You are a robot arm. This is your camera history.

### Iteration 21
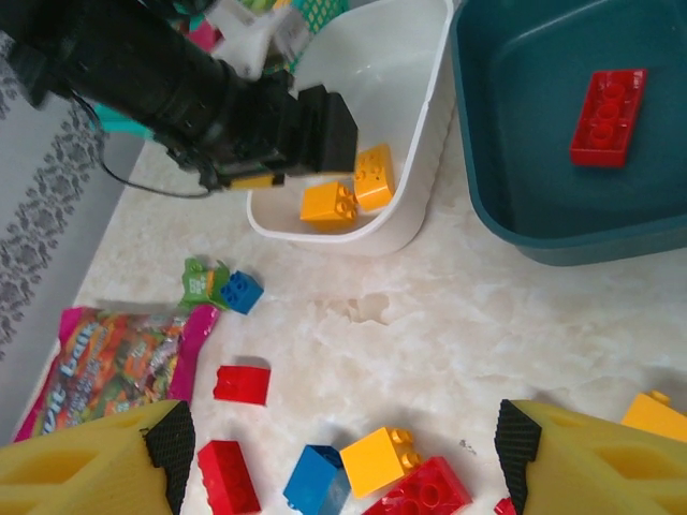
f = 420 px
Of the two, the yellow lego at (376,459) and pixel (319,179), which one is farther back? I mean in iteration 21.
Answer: Of the yellow lego at (376,459) and pixel (319,179), the camera is farther from pixel (319,179).
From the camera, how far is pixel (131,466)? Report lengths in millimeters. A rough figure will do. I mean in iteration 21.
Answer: Pixel (131,466) appears at a camera distance of 68 mm.

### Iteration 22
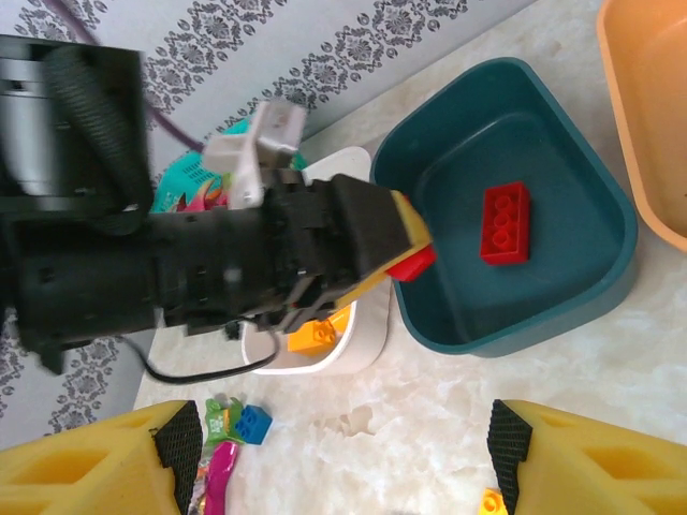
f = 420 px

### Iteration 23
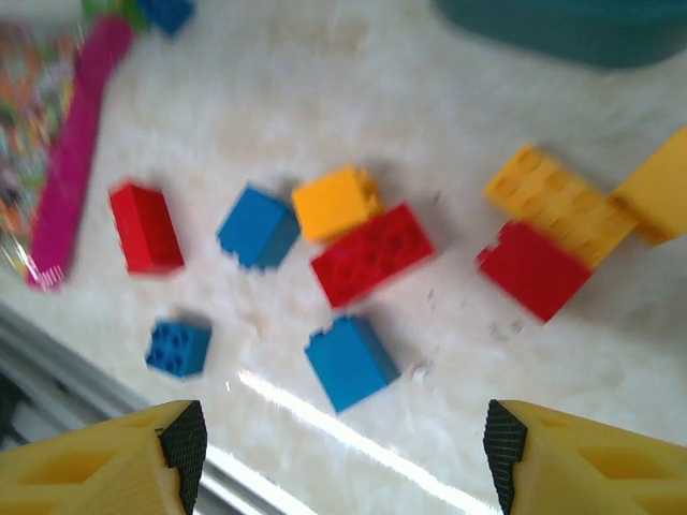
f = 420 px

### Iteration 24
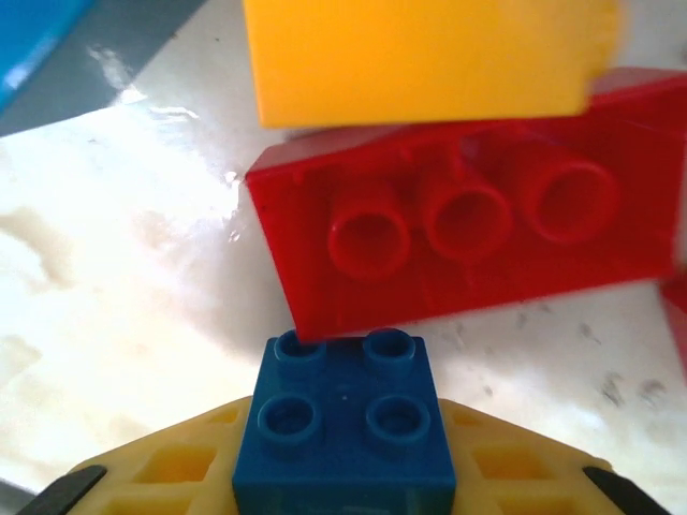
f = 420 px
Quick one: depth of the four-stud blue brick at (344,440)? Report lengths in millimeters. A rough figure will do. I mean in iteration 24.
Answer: The distance from the camera to the four-stud blue brick at (344,440) is 65 mm.
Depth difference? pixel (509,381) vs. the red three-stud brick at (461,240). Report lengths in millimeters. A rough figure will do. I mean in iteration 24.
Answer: With the red three-stud brick at (461,240) set to zero depth, pixel (509,381) sits at 41 mm.
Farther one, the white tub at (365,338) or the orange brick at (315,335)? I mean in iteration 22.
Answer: Between the orange brick at (315,335) and the white tub at (365,338), the one that lies farther from the camera is the orange brick.
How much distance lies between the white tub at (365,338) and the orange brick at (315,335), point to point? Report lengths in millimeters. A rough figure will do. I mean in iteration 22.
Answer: The distance separating the white tub at (365,338) and the orange brick at (315,335) is roughly 78 mm.
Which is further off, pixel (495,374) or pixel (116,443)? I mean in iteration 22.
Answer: Looking at pixel (495,374) and pixel (116,443), the one further back is pixel (495,374).
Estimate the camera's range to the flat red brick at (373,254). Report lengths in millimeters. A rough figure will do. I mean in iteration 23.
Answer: Seen from the camera, the flat red brick at (373,254) lies at a depth of 228 mm.
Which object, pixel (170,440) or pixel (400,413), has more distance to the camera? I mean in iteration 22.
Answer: Ranking pixel (170,440) and pixel (400,413) by depth, the farther comes out as pixel (400,413).
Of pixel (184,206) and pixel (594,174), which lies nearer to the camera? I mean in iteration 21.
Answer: Looking at pixel (184,206) and pixel (594,174), what sits nearer the lens is pixel (594,174).
